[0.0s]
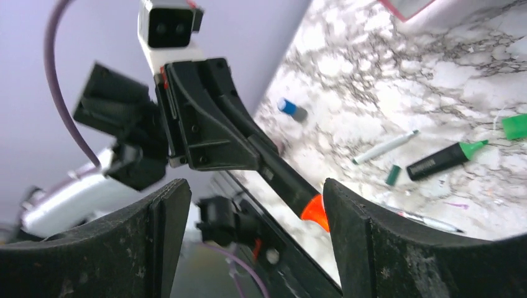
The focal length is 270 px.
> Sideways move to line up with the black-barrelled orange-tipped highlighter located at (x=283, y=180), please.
0.018 m right
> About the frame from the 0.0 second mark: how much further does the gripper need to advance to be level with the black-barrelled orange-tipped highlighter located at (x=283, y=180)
0.027 m
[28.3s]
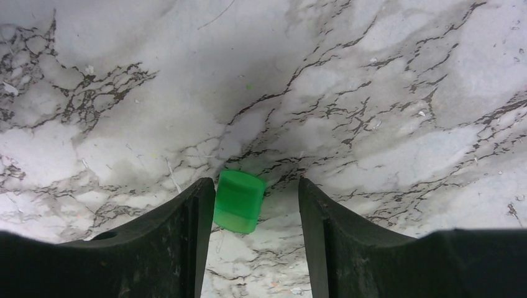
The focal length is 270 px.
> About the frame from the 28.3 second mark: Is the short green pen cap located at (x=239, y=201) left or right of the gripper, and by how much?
0.008 m left
